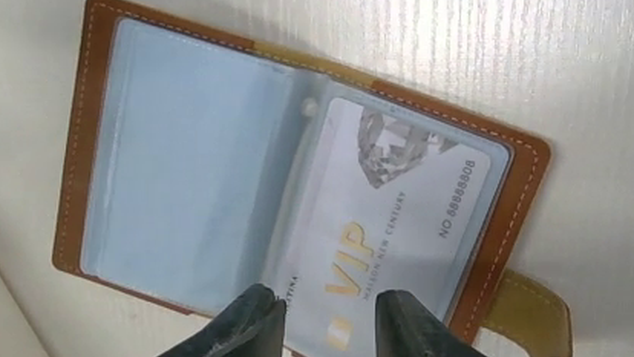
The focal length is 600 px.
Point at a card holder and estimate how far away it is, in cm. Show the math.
Position in the image: (235, 163)
Edge pixels: (69, 134), (554, 296)
Span in pixels = sqrt((554 - 69)**2 + (296 - 134)**2) = 511 px
Actual span ~ 17.3 cm
Distance = focal length * actual span / span in pixels = 600 * 17.3 / 511 = 20.3 cm
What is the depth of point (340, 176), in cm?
19.5
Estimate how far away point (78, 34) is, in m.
0.235
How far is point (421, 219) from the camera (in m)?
0.187
